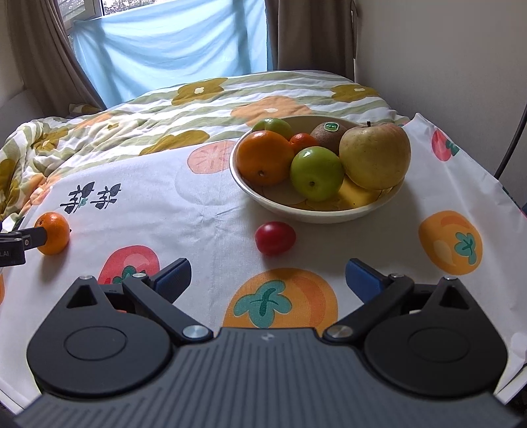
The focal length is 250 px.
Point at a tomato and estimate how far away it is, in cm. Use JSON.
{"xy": [275, 238], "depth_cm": 20.8}
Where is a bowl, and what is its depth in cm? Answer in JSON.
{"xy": [315, 214], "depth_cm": 20.1}
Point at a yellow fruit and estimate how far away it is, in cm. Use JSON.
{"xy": [376, 156], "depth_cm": 19.7}
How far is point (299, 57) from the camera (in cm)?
127.5
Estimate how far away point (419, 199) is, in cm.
25.1
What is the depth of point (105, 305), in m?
0.061
